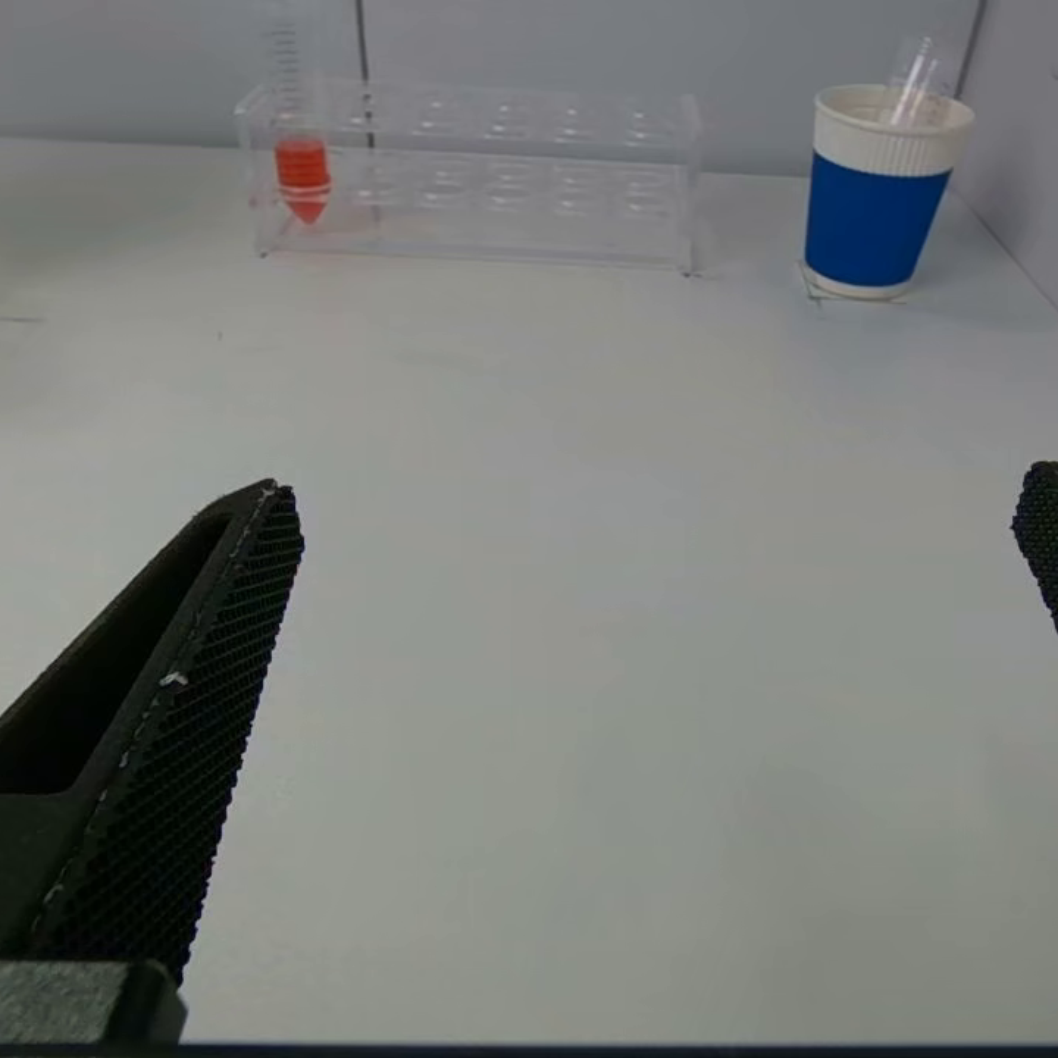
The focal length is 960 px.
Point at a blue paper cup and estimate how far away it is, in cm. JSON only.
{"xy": [880, 166], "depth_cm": 45.4}
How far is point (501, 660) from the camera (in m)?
0.291
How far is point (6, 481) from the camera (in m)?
0.348
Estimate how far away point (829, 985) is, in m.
0.217
